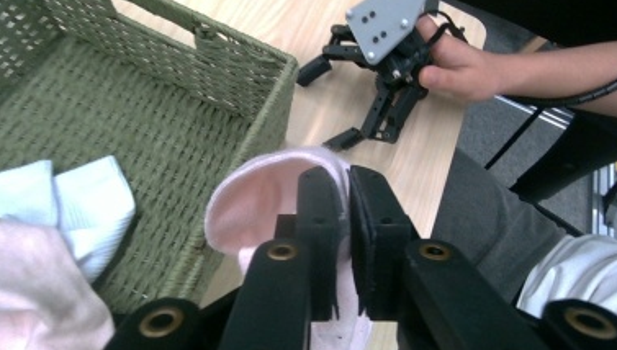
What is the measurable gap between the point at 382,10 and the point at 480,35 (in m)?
0.271

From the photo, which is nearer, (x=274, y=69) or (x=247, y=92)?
(x=274, y=69)

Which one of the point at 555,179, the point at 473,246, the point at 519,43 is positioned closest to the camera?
the point at 473,246

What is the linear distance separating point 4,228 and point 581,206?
1386 millimetres

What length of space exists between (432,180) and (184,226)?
255 mm

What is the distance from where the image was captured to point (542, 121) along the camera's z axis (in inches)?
51.71

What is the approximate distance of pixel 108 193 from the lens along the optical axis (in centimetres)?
29.9

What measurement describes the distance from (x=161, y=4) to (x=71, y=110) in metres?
0.150

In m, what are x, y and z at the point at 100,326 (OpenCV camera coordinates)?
(-0.145, 0.105, 0.244)

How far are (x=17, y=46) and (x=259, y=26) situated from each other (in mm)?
237

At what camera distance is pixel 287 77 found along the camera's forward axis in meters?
0.256

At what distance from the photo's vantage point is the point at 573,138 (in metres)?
0.483

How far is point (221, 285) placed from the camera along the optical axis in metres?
0.302

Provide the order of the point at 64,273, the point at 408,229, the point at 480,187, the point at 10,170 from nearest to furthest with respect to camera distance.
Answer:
the point at 408,229, the point at 64,273, the point at 10,170, the point at 480,187

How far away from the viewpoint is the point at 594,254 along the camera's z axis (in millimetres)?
390

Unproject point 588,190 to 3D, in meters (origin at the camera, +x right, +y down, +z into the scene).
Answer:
(0.900, 0.050, 1.144)

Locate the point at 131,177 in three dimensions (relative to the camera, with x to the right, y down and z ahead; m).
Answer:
(-0.159, 0.002, 0.316)

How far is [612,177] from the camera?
3.764 feet

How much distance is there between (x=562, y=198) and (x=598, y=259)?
0.881 meters

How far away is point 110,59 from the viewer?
356 millimetres

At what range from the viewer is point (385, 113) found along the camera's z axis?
0.340m

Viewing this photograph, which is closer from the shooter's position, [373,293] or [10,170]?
[373,293]
